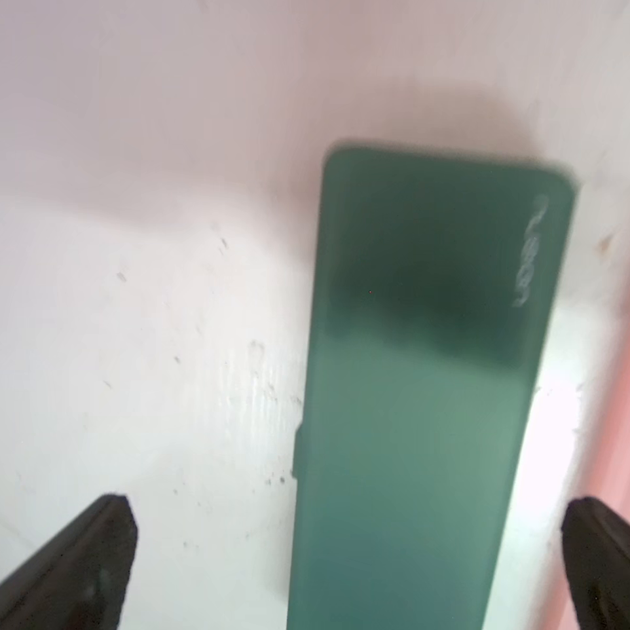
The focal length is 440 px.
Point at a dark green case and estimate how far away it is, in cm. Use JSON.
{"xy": [444, 233], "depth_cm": 11.9}
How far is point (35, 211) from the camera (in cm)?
17.1
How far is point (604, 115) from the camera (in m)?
0.129
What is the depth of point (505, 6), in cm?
12.8
